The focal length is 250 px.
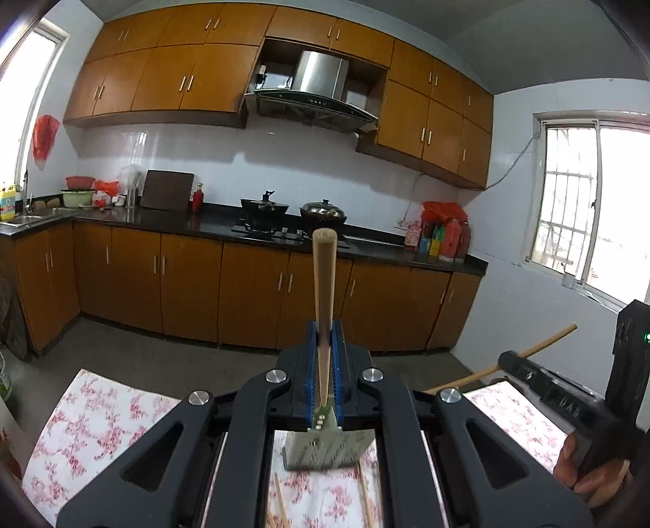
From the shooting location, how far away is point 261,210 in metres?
1.418

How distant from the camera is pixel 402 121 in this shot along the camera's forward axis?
148.0 cm

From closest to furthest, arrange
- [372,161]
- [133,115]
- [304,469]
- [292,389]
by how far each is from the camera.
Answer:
1. [292,389]
2. [304,469]
3. [133,115]
4. [372,161]

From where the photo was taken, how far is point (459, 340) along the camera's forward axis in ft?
6.236

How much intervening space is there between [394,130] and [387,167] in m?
0.455

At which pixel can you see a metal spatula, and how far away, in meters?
(329, 449), 0.292 meters

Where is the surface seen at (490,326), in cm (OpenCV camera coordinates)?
(129.8, 48.6, 160.4)

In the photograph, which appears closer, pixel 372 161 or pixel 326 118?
pixel 326 118

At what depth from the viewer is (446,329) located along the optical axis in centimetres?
182.2

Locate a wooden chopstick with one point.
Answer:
(324,276)

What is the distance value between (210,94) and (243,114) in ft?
0.913

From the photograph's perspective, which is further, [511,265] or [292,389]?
[511,265]

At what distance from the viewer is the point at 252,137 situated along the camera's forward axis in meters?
1.638

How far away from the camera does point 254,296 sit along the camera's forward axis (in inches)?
55.07

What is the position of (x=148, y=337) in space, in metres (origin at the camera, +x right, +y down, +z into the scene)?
(-1.161, 0.487, 1.312)

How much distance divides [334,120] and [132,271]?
5.364 ft

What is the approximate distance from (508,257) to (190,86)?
2.518 meters

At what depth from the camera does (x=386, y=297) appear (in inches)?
62.80

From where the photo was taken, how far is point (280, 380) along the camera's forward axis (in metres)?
0.074
